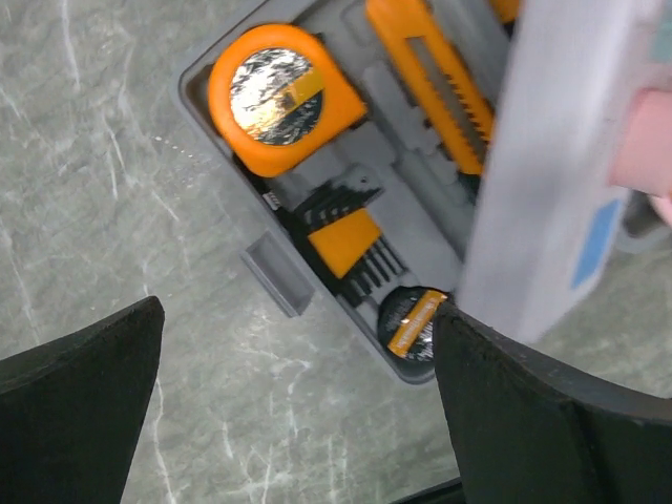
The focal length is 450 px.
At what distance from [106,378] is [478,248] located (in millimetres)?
127

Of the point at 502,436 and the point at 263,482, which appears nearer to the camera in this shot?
the point at 502,436

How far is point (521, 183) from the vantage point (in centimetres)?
15.1

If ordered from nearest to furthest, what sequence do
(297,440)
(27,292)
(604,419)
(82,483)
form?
(604,419) < (82,483) < (27,292) < (297,440)

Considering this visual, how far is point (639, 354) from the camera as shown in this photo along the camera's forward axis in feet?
0.900

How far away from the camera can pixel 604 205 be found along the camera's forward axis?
0.171m

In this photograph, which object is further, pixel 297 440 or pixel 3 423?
pixel 297 440

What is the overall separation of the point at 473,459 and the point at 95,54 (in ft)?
0.761

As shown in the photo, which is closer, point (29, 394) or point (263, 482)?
point (29, 394)

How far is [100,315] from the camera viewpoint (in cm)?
25.1

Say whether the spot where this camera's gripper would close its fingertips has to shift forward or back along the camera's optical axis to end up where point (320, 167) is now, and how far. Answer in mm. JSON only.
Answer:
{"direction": "forward", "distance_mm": 64}

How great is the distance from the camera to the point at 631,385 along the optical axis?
280 mm

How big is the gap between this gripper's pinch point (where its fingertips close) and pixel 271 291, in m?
0.063

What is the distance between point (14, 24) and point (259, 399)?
0.233 m

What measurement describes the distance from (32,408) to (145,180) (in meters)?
0.173

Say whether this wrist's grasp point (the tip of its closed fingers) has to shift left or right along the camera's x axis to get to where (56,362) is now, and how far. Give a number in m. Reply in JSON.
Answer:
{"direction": "left", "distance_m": 0.042}

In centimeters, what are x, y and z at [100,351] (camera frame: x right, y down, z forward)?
(-5.4, 2.3, 10.1)

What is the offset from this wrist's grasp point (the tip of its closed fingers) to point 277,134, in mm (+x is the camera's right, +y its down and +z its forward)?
(-13, -71, 53)

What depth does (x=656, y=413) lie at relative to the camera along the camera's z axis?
0.210 feet

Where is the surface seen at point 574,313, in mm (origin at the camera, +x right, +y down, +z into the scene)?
(137, 35, 265)

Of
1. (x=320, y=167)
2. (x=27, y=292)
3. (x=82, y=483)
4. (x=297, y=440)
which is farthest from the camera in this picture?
(x=297, y=440)

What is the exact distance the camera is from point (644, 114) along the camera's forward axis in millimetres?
155

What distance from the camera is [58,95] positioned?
0.709 ft

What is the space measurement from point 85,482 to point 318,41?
0.192m

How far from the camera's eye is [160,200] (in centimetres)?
23.4

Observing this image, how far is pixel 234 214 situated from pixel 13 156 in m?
0.117

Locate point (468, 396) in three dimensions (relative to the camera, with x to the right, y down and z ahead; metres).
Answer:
(0.033, 0.036, 0.114)
